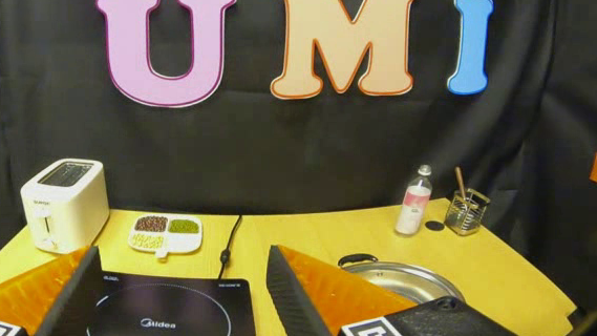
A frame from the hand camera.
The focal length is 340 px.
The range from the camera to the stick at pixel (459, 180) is 0.772 m.
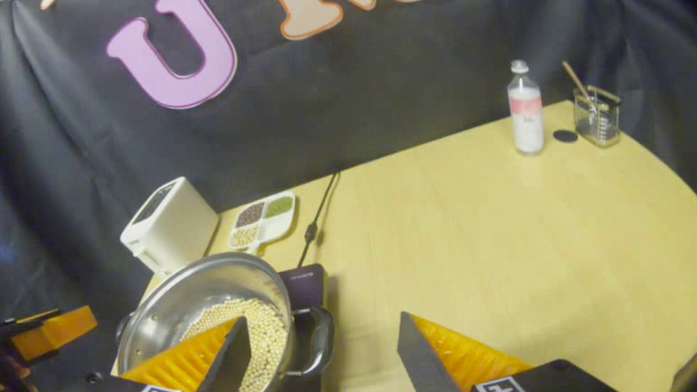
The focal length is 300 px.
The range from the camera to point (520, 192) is 0.425 m.
